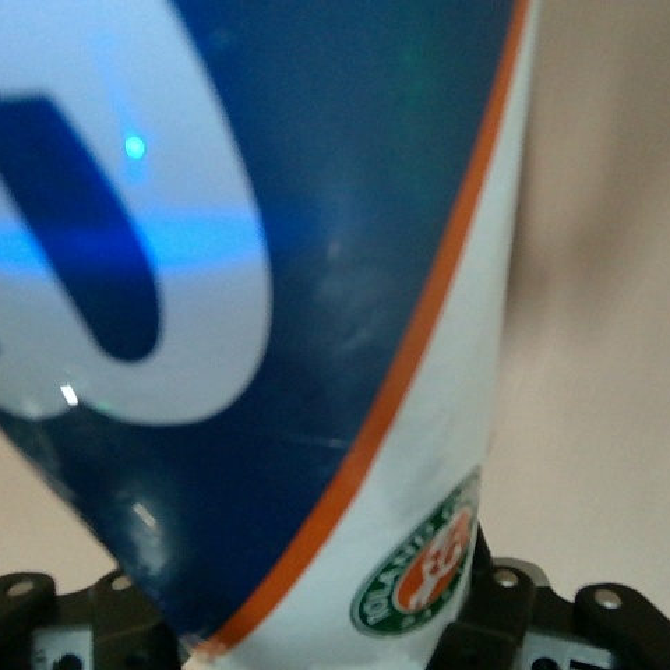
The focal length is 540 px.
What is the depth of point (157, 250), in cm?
7.3
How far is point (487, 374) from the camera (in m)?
0.189
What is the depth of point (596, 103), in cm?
14.4
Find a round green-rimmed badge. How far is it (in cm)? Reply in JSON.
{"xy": [415, 579], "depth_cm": 8.3}
